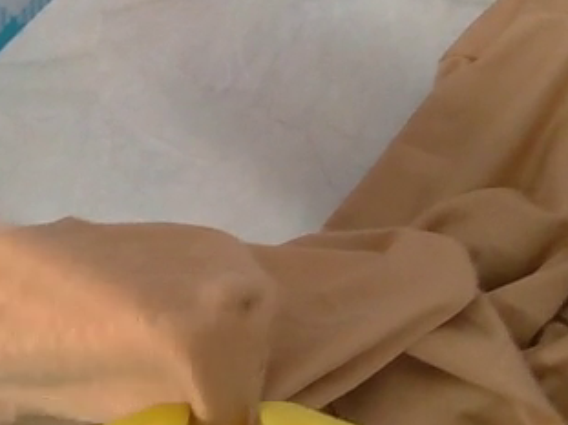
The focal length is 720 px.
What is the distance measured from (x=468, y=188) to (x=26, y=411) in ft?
0.84

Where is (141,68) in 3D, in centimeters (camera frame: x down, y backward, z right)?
(-11.1, -54.0, -11.0)

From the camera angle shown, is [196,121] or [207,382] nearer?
[207,382]

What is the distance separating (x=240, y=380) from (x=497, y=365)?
0.19 metres

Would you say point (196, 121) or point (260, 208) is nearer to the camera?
point (260, 208)

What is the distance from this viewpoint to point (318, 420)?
0.280ft

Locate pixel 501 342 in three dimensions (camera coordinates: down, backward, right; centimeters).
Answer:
(4.6, -26.6, 7.7)

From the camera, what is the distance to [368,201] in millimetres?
372

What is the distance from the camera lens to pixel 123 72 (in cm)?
54.8

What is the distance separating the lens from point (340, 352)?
0.766ft

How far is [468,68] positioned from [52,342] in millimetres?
297

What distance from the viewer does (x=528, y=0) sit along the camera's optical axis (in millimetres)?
362

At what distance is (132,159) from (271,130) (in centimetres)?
10.9

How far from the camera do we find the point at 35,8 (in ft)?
2.36

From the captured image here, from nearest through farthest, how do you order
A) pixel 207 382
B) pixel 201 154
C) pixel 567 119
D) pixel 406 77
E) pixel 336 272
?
pixel 207 382
pixel 336 272
pixel 567 119
pixel 406 77
pixel 201 154

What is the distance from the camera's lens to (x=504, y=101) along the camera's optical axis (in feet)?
1.11

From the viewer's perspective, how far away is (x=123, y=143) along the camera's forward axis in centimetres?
50.6

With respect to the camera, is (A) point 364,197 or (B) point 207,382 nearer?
(B) point 207,382

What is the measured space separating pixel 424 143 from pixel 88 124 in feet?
0.92

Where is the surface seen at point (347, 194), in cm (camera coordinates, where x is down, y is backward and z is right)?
(-1.0, -39.4, 3.4)

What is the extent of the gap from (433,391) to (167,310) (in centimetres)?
19.8

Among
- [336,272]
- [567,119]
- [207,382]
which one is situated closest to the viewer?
[207,382]

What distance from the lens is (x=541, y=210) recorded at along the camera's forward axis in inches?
11.80
